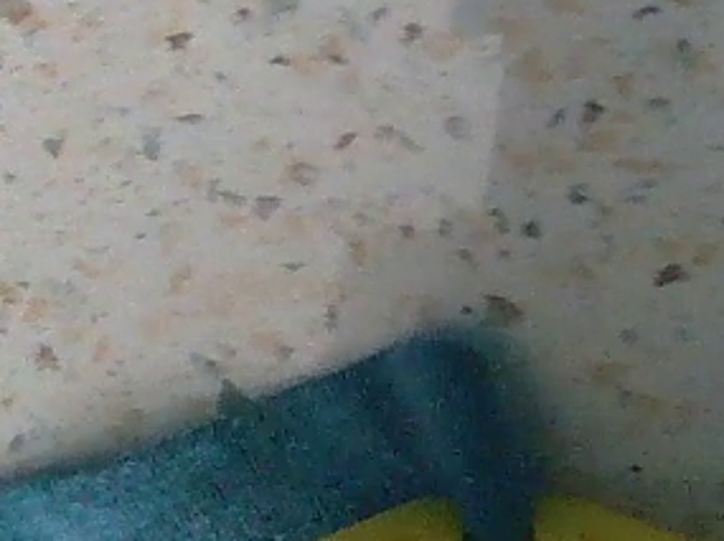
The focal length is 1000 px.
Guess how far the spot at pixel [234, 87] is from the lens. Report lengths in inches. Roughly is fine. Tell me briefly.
Roughly 4 inches from the viewpoint.
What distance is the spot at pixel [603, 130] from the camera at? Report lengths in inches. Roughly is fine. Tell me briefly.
3 inches.
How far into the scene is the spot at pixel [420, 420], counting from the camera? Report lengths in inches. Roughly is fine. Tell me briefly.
Around 4 inches.
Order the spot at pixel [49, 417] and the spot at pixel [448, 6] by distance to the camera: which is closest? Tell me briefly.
The spot at pixel [448, 6], I think.
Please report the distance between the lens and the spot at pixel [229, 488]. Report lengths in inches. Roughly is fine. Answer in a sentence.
The depth is 4 inches.
